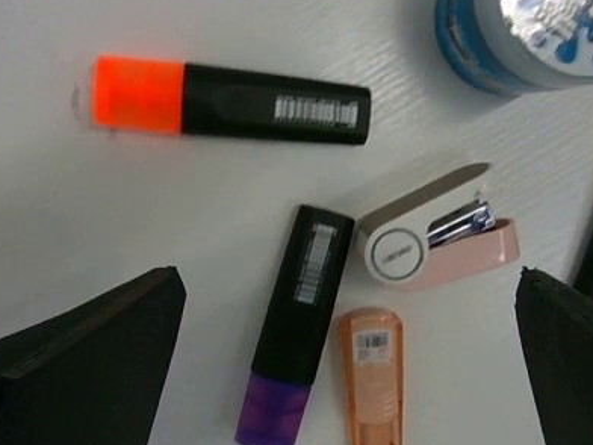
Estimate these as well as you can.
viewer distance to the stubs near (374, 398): 25.4 centimetres.
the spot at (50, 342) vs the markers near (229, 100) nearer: The spot at (50, 342).
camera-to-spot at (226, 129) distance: 23.3 centimetres.
